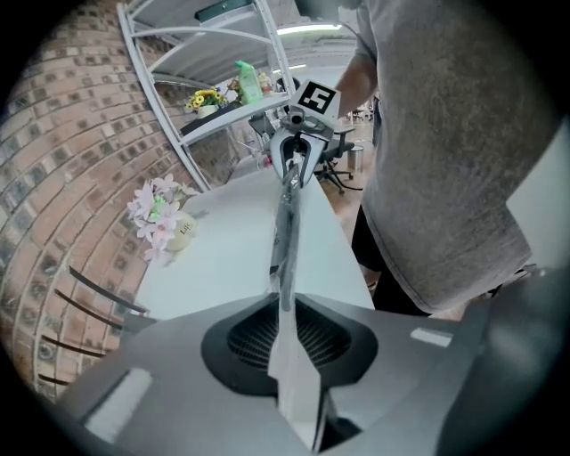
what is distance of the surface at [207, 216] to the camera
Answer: Depth: 41.9 centimeters.
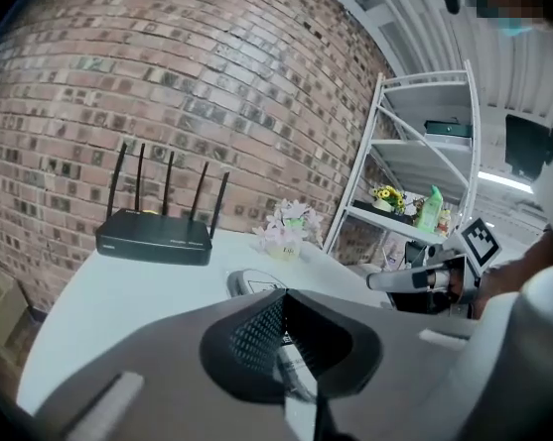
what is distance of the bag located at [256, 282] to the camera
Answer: Depth: 27.7 centimeters.
